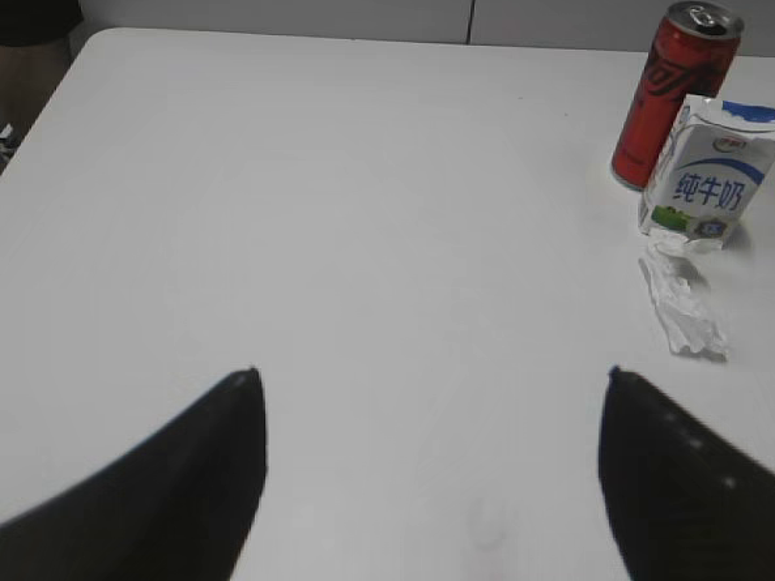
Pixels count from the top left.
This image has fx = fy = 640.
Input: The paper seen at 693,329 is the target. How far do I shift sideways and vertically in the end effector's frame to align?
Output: right 6.9 in; down 5.1 in
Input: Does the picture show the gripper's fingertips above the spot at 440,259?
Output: no
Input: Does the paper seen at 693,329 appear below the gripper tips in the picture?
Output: no
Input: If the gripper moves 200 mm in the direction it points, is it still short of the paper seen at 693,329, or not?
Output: yes
